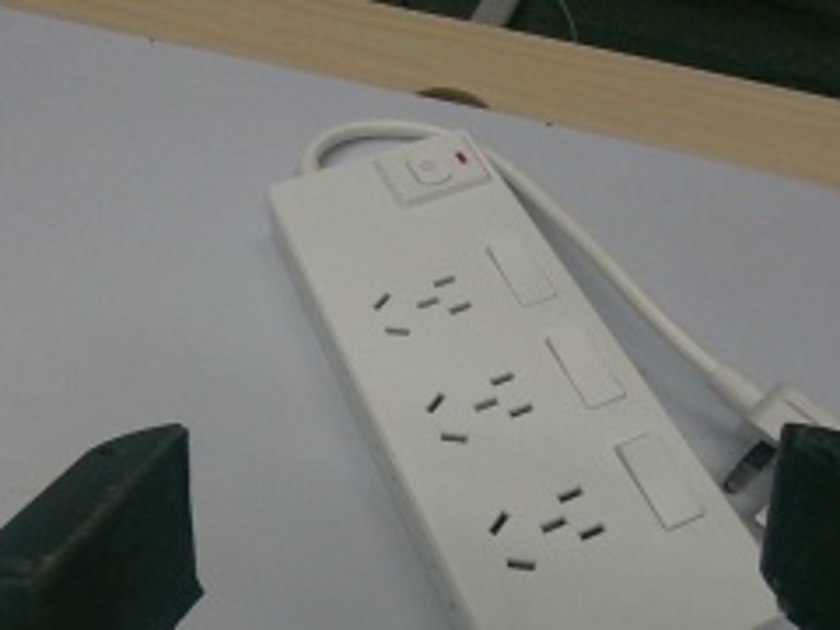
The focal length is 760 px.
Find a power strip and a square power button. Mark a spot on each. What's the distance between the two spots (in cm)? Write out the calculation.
Power strip: at (586, 544), depth ≈ 21.5 cm
Square power button: at (428, 169), depth ≈ 28.7 cm
Offset across the image ≈ 13.7 cm
Depth offset = 28.7 - 21.5 = 7.2 cm
Total distance = √(offset across the image² + depth offset²) = √(13.7² + 7.2²) = 15.5 cm
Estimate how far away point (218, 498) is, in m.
0.248
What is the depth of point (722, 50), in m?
1.424
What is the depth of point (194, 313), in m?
0.287
